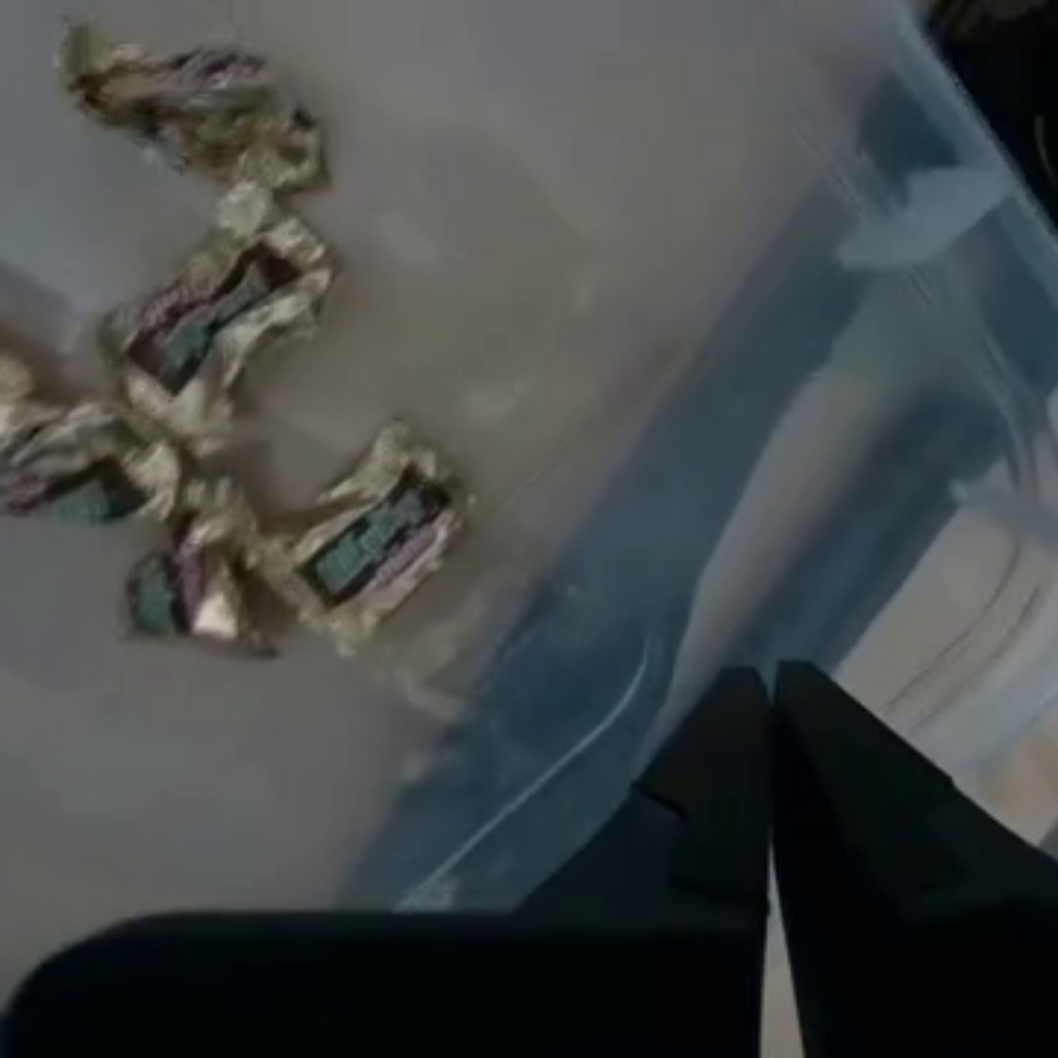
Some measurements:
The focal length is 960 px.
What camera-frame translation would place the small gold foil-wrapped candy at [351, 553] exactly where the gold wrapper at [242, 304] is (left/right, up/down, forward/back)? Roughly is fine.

2 centimetres left, 6 centimetres up, 2 centimetres back.

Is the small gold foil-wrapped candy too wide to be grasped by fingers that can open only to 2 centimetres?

Yep.

